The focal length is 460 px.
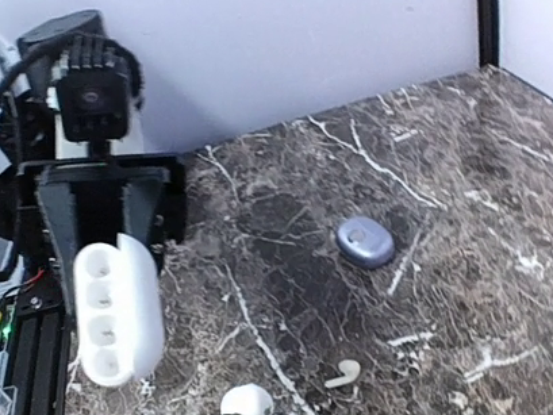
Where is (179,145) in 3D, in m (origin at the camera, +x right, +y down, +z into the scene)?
(-0.157, -0.100, 0.732)

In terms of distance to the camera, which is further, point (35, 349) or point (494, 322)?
point (35, 349)

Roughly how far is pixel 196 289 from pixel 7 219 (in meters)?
0.23

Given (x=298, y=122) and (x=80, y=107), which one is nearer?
(x=80, y=107)

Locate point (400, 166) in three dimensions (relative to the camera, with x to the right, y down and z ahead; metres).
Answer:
(0.154, -0.049, 0.557)

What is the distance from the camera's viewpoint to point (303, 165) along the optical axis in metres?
0.60

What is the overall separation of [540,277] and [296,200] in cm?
28.6

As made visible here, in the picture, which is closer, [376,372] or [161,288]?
[376,372]

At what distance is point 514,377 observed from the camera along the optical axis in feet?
1.05

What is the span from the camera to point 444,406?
0.32 meters

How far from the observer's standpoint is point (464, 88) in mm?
682

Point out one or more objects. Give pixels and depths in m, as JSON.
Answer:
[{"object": "white earbud", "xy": [246, 404], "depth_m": 0.098}]

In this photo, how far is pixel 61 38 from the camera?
0.19m

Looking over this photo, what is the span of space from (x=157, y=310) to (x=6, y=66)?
26.9cm

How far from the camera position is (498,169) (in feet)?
1.69

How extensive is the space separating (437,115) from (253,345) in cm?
42.9

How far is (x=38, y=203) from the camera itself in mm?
226

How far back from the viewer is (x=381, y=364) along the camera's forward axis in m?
0.36
